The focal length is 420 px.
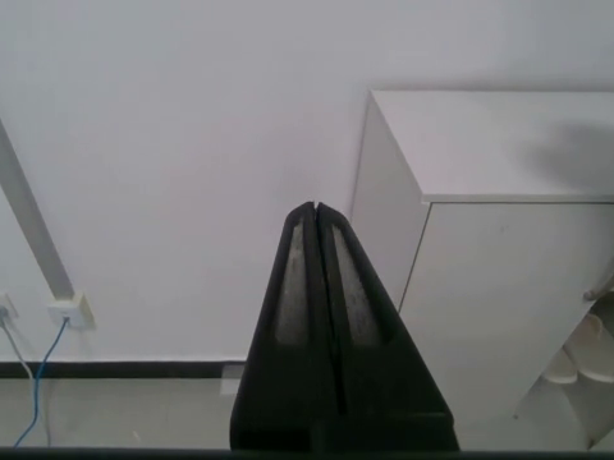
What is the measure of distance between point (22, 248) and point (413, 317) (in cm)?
67.4

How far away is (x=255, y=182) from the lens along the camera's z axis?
668 millimetres

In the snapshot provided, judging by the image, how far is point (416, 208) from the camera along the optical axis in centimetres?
39.7

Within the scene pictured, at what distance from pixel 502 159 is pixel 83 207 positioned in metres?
0.610

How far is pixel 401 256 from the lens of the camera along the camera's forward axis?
45.6cm

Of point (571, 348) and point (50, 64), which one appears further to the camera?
point (571, 348)

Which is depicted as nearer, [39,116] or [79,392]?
[39,116]

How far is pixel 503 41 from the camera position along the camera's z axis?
1.855 feet

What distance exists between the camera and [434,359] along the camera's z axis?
1.783 ft

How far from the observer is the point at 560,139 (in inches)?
18.85

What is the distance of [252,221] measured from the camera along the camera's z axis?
2.356 feet

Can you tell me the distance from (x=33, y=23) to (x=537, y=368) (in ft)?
2.598

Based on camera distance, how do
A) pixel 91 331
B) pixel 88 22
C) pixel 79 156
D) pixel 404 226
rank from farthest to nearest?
pixel 91 331, pixel 79 156, pixel 88 22, pixel 404 226

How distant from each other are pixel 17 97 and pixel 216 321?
0.541 meters

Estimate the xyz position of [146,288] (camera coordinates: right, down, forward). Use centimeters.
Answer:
(-31.3, 11.4, 80.4)

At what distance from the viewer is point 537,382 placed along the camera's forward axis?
90.7 cm

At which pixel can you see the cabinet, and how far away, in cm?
(513,141), 47.0 cm

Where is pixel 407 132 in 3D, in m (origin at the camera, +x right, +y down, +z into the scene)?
(0.110, -0.108, 0.474)
